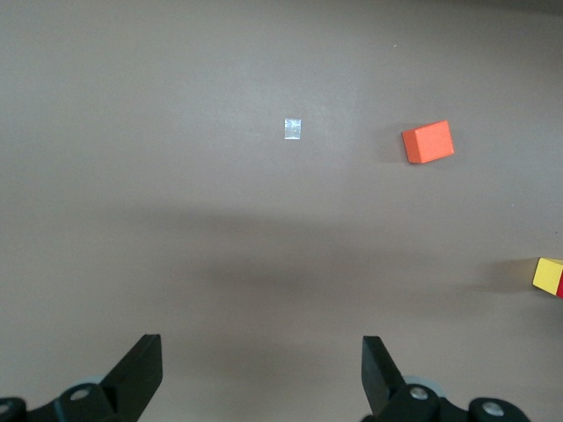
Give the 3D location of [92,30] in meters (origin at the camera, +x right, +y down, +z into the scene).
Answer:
(-0.270, -0.261, 0.477)

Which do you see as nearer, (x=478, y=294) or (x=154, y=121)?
(x=154, y=121)

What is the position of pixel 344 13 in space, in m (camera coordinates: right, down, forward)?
(0.087, -0.292, 0.490)

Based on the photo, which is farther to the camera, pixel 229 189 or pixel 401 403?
pixel 229 189

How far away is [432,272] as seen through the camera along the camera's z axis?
0.566 metres

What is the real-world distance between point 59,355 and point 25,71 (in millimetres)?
443

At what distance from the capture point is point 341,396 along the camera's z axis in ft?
1.956

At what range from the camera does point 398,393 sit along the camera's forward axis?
0.107 metres

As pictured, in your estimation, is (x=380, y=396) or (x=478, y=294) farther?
(x=478, y=294)

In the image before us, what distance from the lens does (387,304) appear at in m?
0.571

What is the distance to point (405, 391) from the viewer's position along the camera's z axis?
0.350 ft

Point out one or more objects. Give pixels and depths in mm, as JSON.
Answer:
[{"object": "orange cube", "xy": [428, 141], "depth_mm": 480}]

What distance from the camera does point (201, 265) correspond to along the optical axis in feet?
1.784

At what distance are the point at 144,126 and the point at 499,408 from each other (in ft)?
1.712

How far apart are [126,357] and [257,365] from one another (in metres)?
0.497

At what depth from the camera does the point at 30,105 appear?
49.0 cm

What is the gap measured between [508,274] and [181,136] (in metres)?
0.581

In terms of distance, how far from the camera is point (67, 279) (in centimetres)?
53.7
